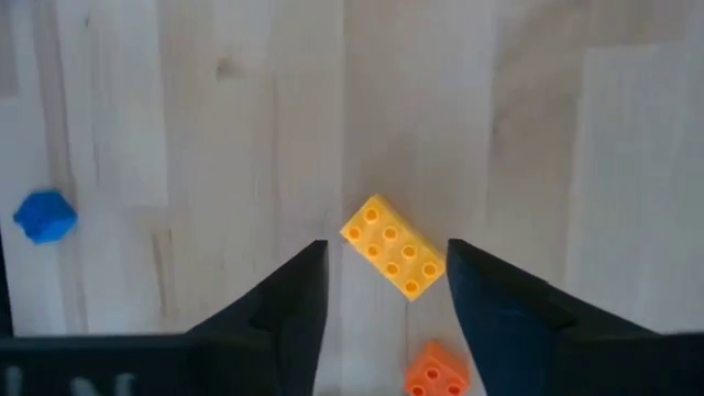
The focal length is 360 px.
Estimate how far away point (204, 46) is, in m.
0.253
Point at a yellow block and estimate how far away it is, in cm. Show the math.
Location: (393, 246)
Endpoints: (356, 211), (432, 283)
Apparent span = sqrt((432 - 356)**2 + (283 - 211)**2) = 105 px
Physical span ~ 6.5 cm
Distance from the camera = focal length * physical span / apparent span = 360 * 6.5 / 105 = 22.3 cm
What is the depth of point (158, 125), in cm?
27.0
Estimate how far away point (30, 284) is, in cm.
32.3
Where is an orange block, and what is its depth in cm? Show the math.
Location: (435, 372)
Endpoints: (407, 367), (468, 367)
Apparent span = 468 - 407 = 61 px
Physical span ~ 4.0 cm
Distance from the camera = focal length * physical span / apparent span = 360 * 4.0 / 61 = 23.6 cm
